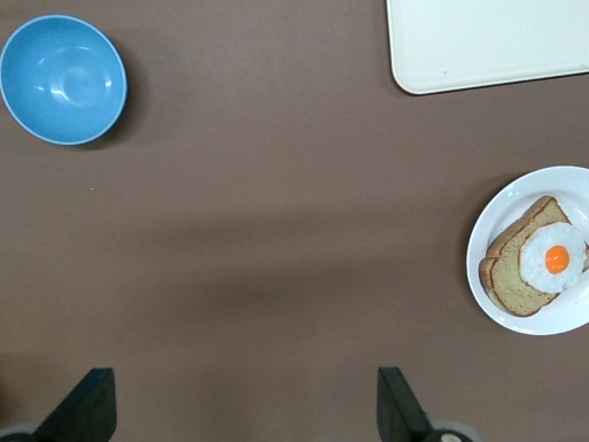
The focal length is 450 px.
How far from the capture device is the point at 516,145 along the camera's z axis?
56.6cm

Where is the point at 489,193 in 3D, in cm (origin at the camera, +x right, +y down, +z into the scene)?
(24.9, -3.6, 57.8)

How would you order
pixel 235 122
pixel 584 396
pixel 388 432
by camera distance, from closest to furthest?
pixel 388 432
pixel 235 122
pixel 584 396

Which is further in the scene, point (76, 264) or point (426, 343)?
point (426, 343)

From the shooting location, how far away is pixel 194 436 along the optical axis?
626 mm

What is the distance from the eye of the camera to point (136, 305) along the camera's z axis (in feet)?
1.890

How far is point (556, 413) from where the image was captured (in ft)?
2.164

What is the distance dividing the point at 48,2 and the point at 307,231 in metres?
0.406

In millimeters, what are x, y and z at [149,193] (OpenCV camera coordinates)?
(-180, -34, 545)

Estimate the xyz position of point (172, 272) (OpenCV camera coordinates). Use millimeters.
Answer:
(-158, 67, 570)

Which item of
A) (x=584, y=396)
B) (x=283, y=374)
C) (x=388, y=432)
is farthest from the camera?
(x=584, y=396)

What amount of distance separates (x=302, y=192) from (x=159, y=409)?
0.361 metres

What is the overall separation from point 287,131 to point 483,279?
0.310 meters

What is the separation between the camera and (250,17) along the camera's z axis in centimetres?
50.8

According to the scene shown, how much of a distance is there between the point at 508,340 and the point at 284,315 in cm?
31.3

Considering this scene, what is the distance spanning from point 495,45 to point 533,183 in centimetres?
17.2

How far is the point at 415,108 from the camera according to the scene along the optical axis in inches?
21.49

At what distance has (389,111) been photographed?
545 mm

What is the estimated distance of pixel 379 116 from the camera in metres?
0.545

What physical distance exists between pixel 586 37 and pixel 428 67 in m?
0.193

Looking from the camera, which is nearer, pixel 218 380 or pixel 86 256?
pixel 86 256

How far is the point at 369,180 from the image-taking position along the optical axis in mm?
562

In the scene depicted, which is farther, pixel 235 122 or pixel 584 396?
pixel 584 396
